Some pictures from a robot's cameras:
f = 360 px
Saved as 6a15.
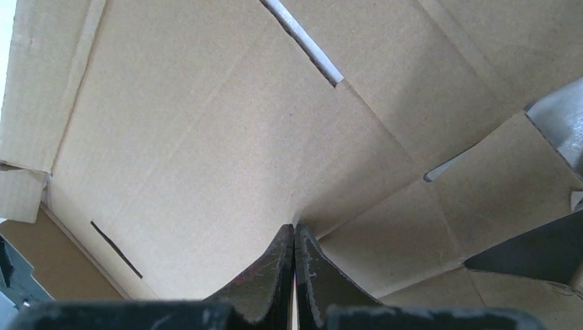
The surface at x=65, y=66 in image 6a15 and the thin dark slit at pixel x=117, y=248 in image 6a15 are 0.114m apart.
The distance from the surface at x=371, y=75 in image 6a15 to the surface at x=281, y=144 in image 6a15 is 0.043m.
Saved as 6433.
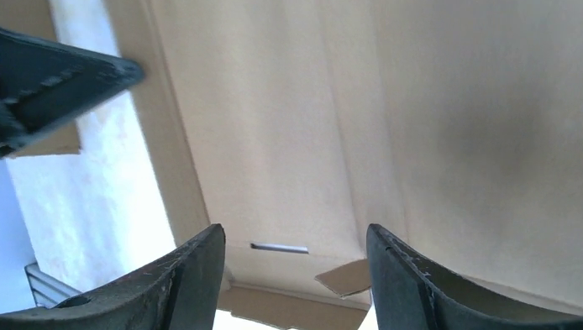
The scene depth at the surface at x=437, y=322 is 0.070m.
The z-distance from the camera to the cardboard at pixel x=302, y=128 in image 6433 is 0.217m.
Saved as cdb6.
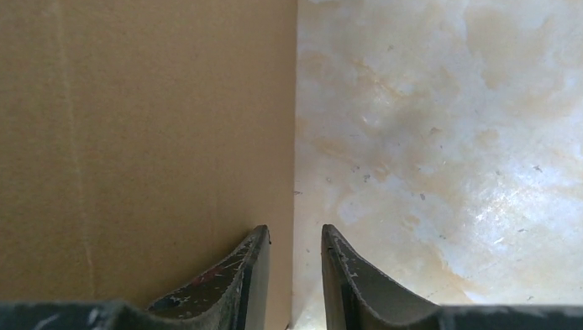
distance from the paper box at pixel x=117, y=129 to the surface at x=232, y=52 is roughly 0.054m
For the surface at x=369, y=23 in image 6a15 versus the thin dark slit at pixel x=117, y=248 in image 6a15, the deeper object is the thin dark slit at pixel x=117, y=248 in image 6a15.
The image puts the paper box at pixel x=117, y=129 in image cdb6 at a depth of 0.081m.
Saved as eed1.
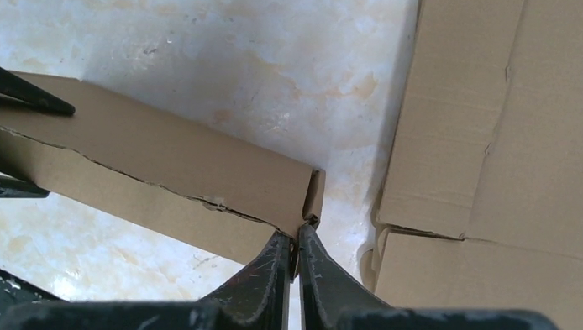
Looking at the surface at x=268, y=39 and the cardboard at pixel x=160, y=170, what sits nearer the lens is the cardboard at pixel x=160, y=170.
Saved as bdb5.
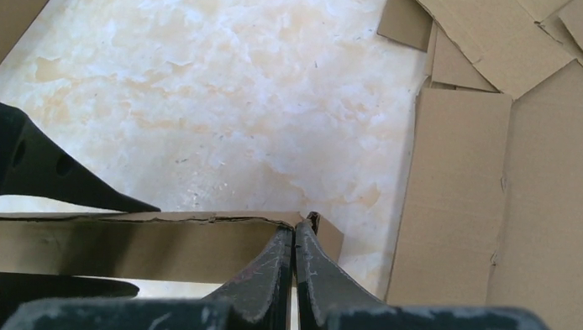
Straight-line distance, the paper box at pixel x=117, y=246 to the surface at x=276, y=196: 0.149m.
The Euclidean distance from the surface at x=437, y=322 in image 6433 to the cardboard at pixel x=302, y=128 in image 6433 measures 0.158m.
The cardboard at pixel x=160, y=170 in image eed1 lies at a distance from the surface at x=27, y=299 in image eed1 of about 0.264m.
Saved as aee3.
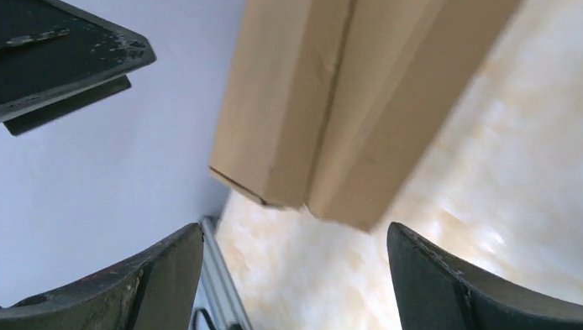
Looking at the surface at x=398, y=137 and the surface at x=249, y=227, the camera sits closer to the surface at x=398, y=137.
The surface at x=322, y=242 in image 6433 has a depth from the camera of 0.227m.
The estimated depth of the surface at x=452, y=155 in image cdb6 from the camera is 0.162m.
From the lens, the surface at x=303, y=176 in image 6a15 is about 0.135m away.
